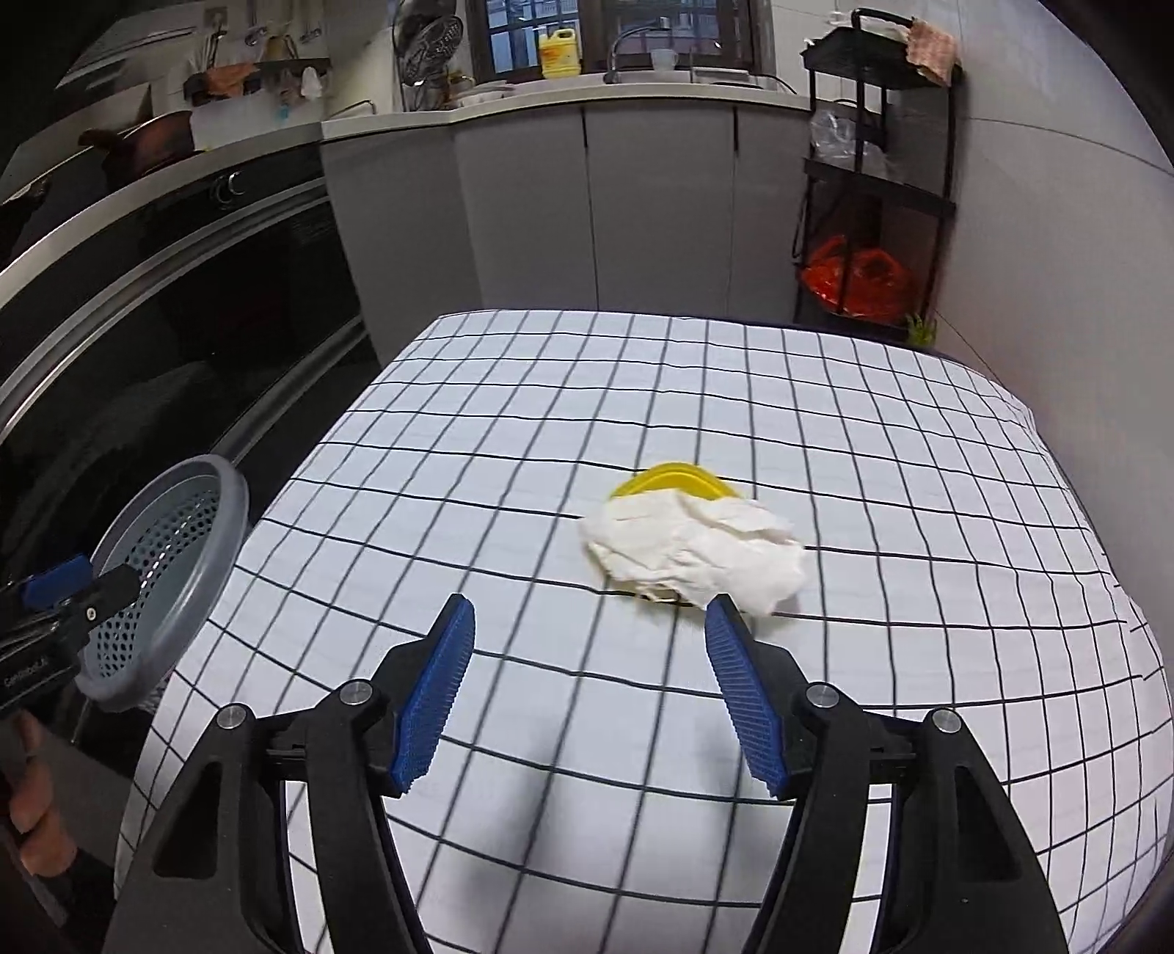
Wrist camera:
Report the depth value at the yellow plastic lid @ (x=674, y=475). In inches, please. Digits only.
10.0
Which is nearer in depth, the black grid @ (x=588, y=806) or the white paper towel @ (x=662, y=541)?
black grid
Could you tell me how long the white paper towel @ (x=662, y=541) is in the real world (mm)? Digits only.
113
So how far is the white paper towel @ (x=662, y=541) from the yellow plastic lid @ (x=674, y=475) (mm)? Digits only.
55
